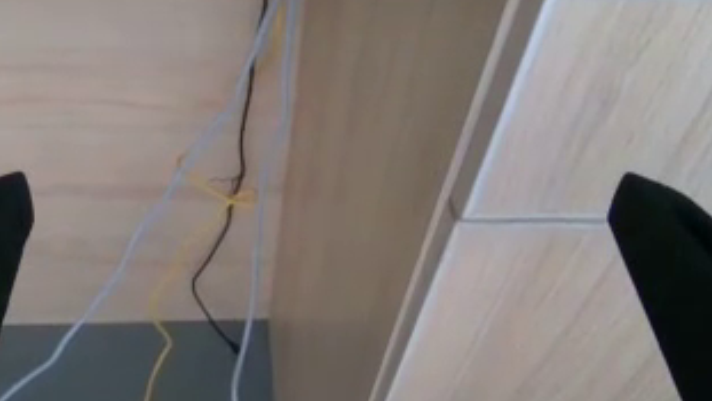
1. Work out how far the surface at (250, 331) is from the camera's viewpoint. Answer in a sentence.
The depth of the surface at (250, 331) is 49 in.
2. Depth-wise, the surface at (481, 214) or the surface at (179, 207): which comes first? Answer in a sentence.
Looking at the surface at (481, 214) and the surface at (179, 207), the camera sits closer to the surface at (481, 214).
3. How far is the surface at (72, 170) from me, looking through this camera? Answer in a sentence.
The estimated depth of the surface at (72, 170) from the camera is 39 in.
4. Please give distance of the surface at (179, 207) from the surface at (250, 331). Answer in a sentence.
Between the surface at (179, 207) and the surface at (250, 331), the distance is 11 in.
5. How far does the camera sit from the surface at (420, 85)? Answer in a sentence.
The range from the camera to the surface at (420, 85) is 17 in.
